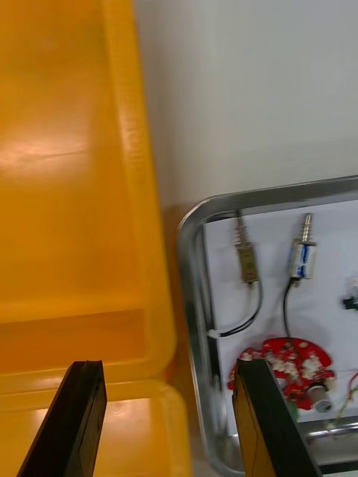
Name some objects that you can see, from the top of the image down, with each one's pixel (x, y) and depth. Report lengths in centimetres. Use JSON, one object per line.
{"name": "small solenoid with wires", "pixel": [245, 248], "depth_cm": 24.2}
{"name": "small solenoid with wires", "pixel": [303, 248], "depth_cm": 24.1}
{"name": "orange plastic bin", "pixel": [83, 276], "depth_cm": 24.7}
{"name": "red circuit board", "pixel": [299, 364], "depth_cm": 25.2}
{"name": "metal tray", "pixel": [336, 449], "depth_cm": 26.2}

